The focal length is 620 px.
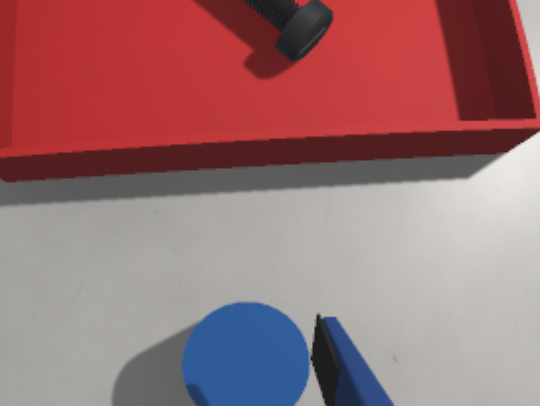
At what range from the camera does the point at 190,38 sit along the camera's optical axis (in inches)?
8.51

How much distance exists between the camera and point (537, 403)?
0.670 feet

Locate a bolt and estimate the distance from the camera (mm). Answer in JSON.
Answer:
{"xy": [275, 6], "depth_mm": 204}

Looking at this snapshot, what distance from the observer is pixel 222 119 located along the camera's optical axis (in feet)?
0.693

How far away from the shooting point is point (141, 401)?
194 millimetres

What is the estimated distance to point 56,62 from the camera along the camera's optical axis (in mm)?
211

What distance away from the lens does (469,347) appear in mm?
206

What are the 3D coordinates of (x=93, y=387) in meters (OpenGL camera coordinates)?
(-0.057, -0.061, -0.194)

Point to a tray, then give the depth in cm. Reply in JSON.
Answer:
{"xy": [188, 50], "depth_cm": 21.5}

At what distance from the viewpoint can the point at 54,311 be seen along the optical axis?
19.7cm

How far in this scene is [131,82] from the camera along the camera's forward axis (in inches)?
8.32

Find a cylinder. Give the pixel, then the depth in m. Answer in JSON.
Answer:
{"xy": [246, 365], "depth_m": 0.166}
